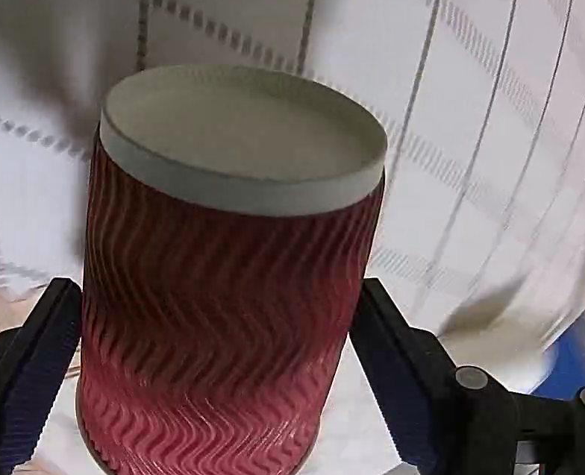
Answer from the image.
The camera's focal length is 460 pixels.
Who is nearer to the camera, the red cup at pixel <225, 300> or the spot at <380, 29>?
The red cup at pixel <225, 300>.

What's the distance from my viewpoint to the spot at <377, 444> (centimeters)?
45.6 cm.

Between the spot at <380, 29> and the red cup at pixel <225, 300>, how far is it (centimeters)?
13.8 cm.

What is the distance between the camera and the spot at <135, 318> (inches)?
3.5 in.

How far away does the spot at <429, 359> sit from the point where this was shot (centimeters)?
9.1 cm.

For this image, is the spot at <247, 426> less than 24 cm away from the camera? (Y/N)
Y.

